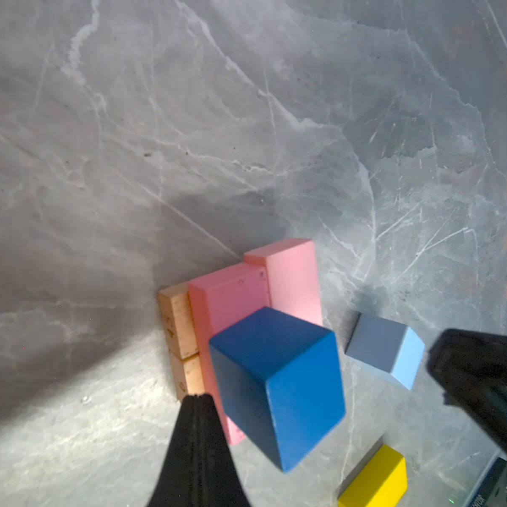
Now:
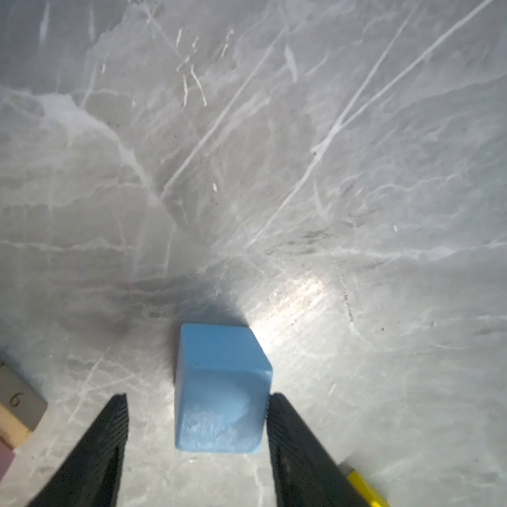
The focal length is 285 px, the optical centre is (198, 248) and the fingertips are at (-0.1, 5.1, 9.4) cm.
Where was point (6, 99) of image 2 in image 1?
[350, 154]
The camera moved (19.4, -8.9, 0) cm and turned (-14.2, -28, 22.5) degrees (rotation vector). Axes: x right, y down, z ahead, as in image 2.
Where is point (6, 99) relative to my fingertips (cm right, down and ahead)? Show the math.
Same point in image 1: (350, 154)
Lens distortion: small
With the camera's turn undone = (350, 154) rotated by (14.2, 28, -22.5) degrees = (564, -161)
Shift in x = 564 - 6 = 558 px
Pixels from centre = 564 - 198 = 366 px
Depth = (focal length * move right - pixels from centre * move ahead) / shift = (285 * 19.4 - 366 * 0) / 558 = (5529 - 0) / 558 = 5529 / 558 = 9.9 cm
Right of the camera ≈ -6.7 cm
Down from the camera ≈ -4.9 cm
From the fingertips = (right, down, depth) - fingertips = (-6.7, -4.9, 9.9) - (-0.1, 5.1, 9.4) = (-6.6, -10.0, 0.5) cm
Between the fingers? no
